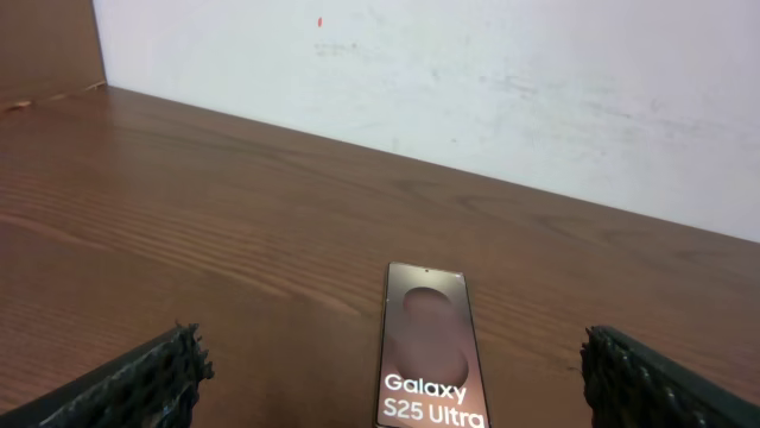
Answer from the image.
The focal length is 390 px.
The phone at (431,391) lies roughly 190 millimetres from the fingertips.
